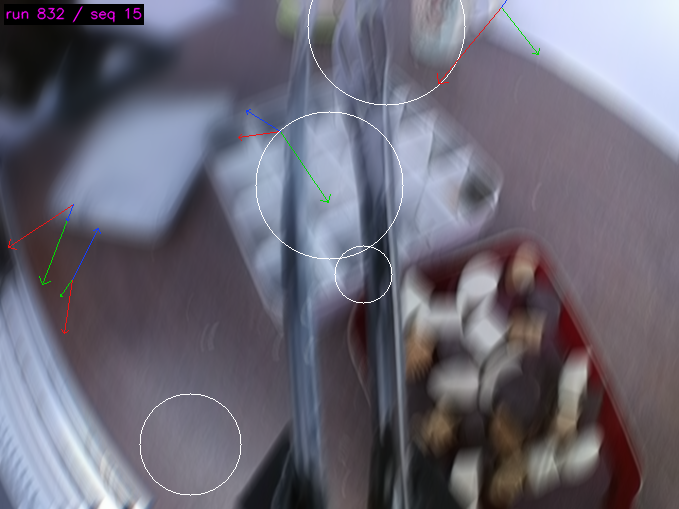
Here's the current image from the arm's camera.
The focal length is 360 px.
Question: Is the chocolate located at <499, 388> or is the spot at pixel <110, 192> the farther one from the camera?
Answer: My answer is the spot at pixel <110, 192>.

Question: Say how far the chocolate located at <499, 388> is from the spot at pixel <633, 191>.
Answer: The distance is about 0.306m.

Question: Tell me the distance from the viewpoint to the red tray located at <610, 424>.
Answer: That's 0.200m.

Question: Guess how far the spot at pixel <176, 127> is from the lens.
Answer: About 0.355m from the camera.

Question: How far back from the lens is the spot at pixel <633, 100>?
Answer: 0.393m.

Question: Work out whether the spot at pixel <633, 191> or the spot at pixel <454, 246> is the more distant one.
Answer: The spot at pixel <633, 191> is further away.

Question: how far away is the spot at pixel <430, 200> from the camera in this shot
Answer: It's roughly 0.257m from the lens.

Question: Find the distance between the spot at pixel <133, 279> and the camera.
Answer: Roughly 0.271m from the viewpoint.

